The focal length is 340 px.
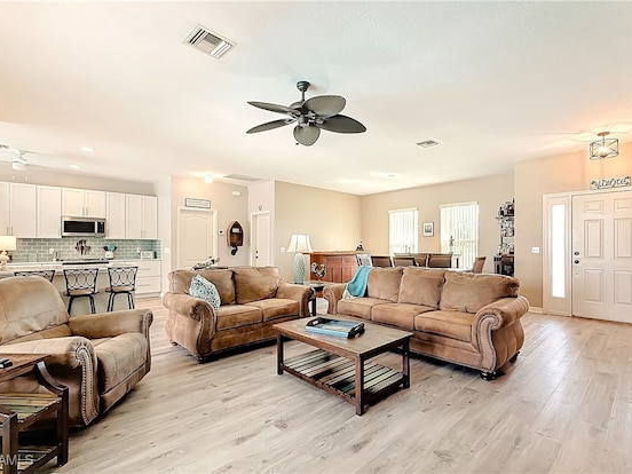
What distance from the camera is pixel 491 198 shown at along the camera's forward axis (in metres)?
7.48

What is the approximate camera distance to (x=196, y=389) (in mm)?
2911

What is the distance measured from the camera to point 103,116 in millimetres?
4075

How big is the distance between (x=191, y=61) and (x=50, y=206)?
5.90m

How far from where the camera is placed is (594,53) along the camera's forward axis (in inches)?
105

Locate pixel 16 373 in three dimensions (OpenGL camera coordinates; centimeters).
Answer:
(-155, -71, -178)

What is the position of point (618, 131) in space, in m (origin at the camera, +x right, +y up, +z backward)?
(4.10, 1.43, -4.45)

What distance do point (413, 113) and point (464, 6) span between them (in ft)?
5.89

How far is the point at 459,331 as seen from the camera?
3.22 metres

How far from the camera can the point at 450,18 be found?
226 centimetres

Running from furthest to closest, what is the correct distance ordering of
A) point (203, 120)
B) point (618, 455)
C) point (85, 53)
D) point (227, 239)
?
point (227, 239) > point (203, 120) > point (85, 53) > point (618, 455)

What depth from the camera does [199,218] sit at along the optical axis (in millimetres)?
8066

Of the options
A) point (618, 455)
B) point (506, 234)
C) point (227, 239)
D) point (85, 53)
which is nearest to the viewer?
point (618, 455)

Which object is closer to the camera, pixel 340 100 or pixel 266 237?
pixel 340 100

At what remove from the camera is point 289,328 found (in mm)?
3222

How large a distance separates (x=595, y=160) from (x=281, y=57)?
5.36 m

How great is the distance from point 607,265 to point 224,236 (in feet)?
24.8

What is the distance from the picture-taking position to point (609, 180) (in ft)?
16.8

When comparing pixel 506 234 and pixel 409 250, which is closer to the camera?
pixel 506 234

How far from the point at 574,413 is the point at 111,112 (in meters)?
5.30

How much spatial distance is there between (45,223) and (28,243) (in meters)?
0.55

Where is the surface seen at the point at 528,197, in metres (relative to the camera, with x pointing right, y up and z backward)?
(3.83, 0.71, -5.97)

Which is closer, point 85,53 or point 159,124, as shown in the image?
point 85,53
